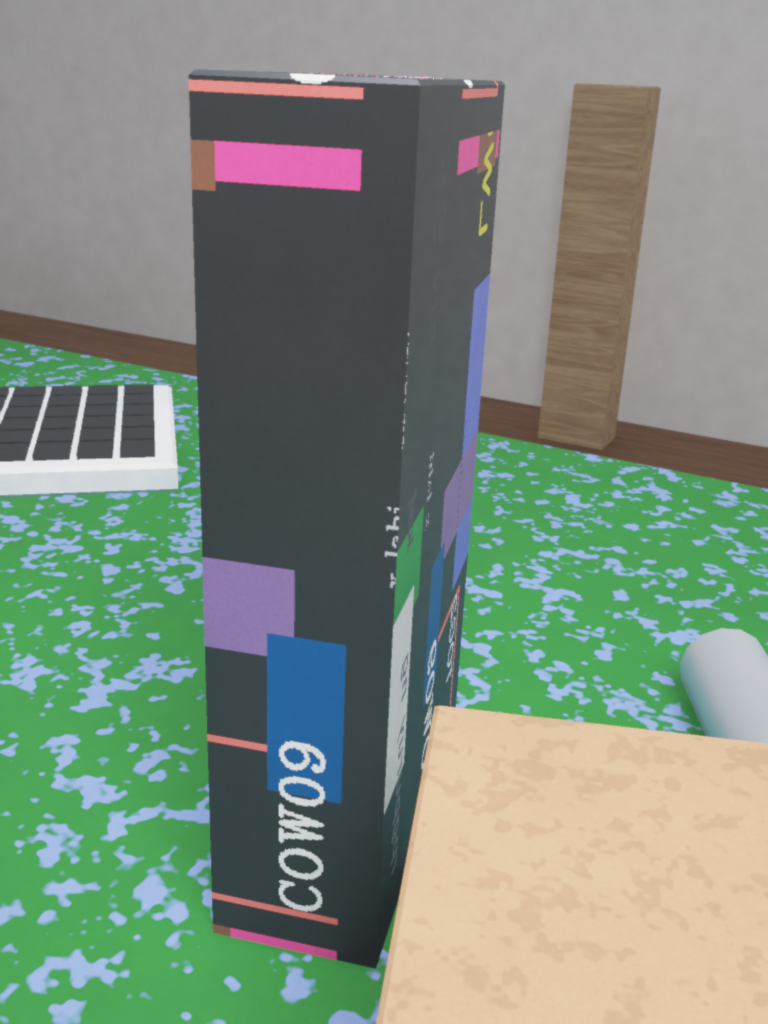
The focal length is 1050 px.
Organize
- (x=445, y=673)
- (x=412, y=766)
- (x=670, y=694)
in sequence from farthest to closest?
(x=670, y=694), (x=445, y=673), (x=412, y=766)

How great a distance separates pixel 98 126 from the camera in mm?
3488

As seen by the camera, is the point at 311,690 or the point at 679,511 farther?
the point at 679,511

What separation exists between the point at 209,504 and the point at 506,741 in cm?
7.0

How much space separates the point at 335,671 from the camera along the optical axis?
0.669 ft

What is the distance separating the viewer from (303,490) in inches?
7.53

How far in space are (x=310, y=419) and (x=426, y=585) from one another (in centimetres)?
5.9

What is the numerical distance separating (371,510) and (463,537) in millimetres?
95

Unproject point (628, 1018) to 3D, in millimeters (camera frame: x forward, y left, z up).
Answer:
(123, -28, -59)

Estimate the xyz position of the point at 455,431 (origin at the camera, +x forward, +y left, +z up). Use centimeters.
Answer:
(24.2, -1.6, 1.9)

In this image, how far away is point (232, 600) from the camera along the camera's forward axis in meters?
0.204

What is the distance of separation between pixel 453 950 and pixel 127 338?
3678mm

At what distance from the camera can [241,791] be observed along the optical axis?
221 millimetres

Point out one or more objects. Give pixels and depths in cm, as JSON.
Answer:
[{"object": "box", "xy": [333, 473], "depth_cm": 18.9}]

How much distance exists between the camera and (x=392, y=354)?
0.583ft

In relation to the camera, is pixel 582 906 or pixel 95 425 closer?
pixel 582 906

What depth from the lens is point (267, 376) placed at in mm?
185

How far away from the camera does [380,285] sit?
174 millimetres
